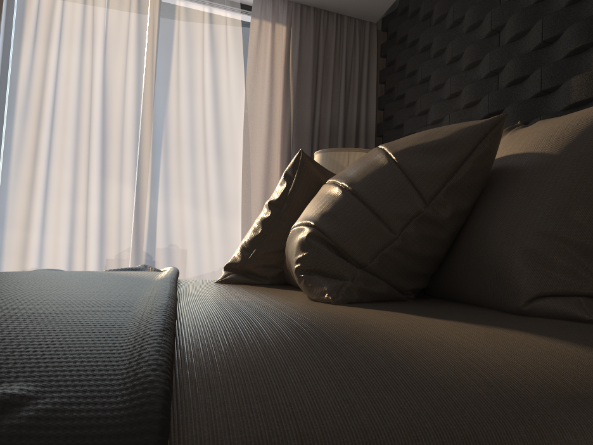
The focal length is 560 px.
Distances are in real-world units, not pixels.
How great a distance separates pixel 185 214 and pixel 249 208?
1.37 feet

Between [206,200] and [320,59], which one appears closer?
[206,200]

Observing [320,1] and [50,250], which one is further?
[320,1]

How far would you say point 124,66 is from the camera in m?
3.60

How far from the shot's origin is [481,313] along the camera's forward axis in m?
0.96

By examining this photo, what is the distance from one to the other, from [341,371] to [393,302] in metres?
0.59

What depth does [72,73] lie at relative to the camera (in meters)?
3.52

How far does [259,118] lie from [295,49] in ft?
1.87

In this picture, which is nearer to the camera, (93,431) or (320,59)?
(93,431)

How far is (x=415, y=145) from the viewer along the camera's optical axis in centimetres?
116

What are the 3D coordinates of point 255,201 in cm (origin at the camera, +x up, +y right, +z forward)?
(14, -28, 386)

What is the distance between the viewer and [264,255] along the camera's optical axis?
5.27 ft

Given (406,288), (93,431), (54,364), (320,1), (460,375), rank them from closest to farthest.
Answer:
(93,431)
(54,364)
(460,375)
(406,288)
(320,1)

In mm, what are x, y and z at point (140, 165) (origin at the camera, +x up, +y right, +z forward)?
(358, -964, 3608)

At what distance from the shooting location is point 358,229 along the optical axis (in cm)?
113

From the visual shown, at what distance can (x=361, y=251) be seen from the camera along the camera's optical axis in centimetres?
113

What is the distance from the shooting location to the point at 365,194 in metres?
1.16

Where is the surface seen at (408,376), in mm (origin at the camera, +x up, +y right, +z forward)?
(-165, 120, 586)

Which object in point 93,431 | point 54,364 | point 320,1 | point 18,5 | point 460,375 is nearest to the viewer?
point 93,431

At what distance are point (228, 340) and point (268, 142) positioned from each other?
330 cm

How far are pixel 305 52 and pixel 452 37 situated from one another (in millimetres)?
1316

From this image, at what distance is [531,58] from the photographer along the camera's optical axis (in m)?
2.20

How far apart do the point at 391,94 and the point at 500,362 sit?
346cm
